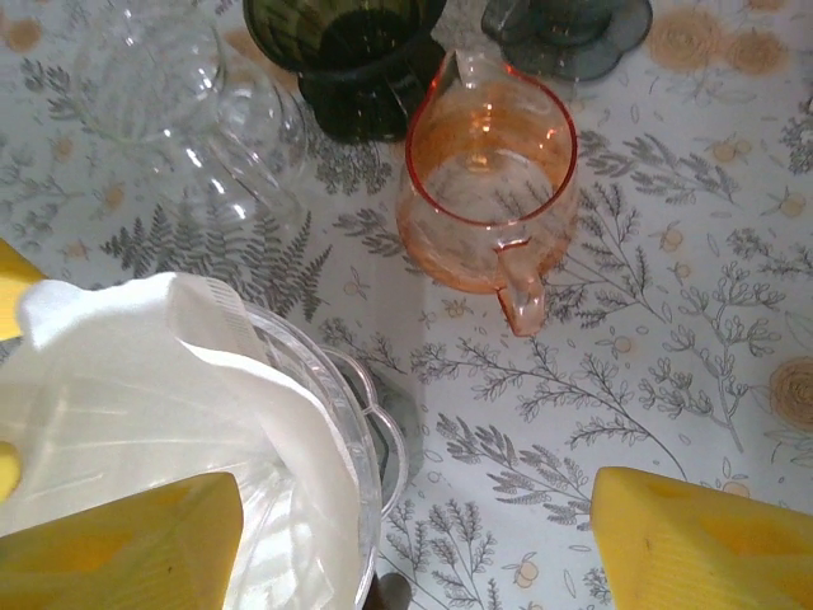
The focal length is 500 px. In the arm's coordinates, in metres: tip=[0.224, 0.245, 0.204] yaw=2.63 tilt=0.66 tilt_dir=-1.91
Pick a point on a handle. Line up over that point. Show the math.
Handle: pixel (521, 298)
Where the gripper would land: (459, 438)
Error right in the image ≈ 0.032 m
Error up in the image ≈ 0.063 m
Image right, in the arm's axes = (cos(yaw), sin(yaw)) = (cos(2.63), sin(2.63)) = (-0.872, 0.490)
Image up, in the arm's axes = (-sin(yaw), cos(yaw)) = (-0.490, -0.872)
Move = error right × image right + error up × image up = 0.032 × (-0.872, 0.490) + 0.063 × (-0.490, -0.872) = (-0.059, -0.039) m
Target = tip + move = (0.224, 0.245) + (-0.059, -0.039) = (0.165, 0.206) m
Distance to move = √((-0.059)² + (-0.039)²) = 0.071 m
Lined up before moving (within 0.02 m)? 0.071 ≥ 0.02, so no
